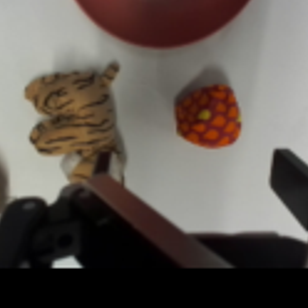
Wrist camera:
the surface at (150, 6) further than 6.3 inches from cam Yes.
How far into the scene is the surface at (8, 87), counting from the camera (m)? 0.310 metres.
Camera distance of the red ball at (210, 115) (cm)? 28.6 centimetres.
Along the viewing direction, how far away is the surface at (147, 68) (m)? 0.312 metres.
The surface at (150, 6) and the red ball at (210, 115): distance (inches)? 4.9 inches.
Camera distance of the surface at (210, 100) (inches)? 11.2 inches.
